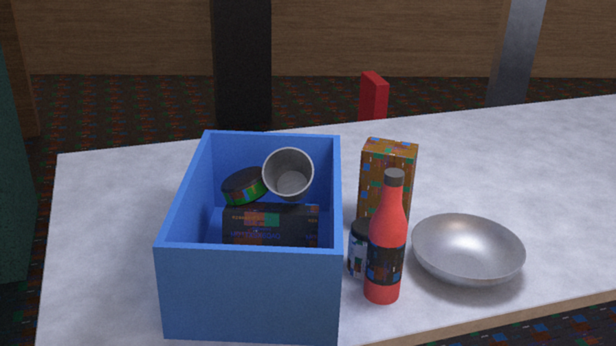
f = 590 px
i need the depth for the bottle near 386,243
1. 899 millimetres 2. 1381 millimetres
1
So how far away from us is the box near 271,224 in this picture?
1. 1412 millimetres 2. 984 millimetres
2
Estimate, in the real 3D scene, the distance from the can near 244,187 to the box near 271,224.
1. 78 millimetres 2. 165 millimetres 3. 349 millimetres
1
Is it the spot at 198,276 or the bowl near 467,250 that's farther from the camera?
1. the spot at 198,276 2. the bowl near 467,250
2
